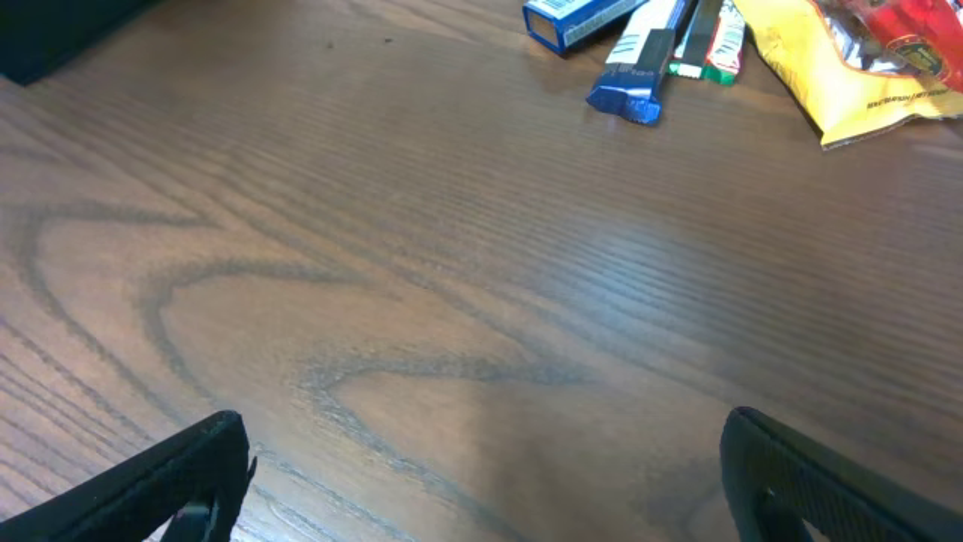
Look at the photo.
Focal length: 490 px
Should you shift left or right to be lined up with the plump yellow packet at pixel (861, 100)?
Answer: The answer is right.
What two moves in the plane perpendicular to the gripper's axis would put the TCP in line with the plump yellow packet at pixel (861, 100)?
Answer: You'd move 17.9 cm right and 4.9 cm up.
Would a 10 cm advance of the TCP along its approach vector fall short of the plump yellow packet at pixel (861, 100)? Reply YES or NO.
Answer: YES
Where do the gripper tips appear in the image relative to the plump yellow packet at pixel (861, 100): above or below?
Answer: The gripper tips appear below the plump yellow packet at pixel (861, 100) in the image.
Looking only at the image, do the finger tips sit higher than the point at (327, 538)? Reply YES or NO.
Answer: YES.
